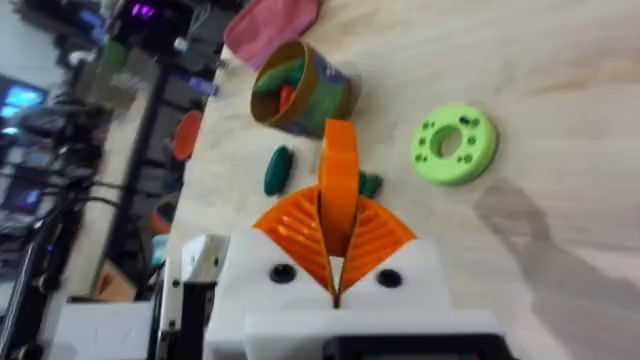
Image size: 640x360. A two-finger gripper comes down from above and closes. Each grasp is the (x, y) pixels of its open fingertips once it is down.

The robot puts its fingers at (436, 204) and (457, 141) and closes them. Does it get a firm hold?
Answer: Yes

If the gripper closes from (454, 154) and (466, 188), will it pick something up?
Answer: Yes

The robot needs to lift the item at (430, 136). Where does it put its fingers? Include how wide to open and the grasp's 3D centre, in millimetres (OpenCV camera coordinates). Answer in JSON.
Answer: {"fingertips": [[427, 199], [456, 139]], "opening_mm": 71, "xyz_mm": [125, -5, 391]}

